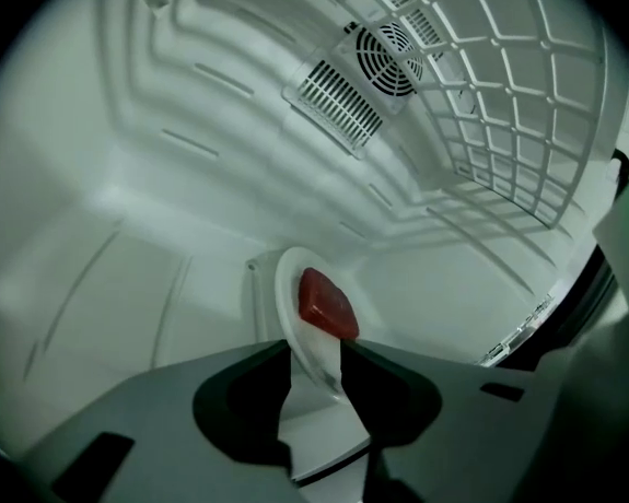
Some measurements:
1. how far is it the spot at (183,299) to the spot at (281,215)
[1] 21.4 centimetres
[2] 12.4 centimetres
[2]
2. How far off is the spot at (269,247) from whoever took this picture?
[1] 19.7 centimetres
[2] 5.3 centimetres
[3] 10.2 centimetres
[1]
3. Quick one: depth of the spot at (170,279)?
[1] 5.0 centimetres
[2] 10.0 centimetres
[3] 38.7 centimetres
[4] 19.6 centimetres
[2]
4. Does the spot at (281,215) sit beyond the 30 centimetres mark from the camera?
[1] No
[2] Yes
[1]
